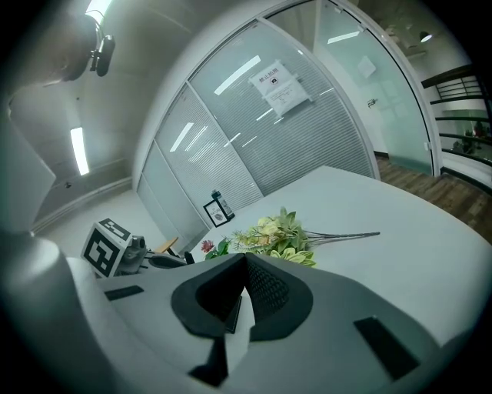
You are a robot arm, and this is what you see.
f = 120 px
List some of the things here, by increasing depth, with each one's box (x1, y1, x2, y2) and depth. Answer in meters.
- red flower: [201, 240, 214, 253]; 0.459 m
- dark bottle: [211, 189, 234, 219]; 0.880 m

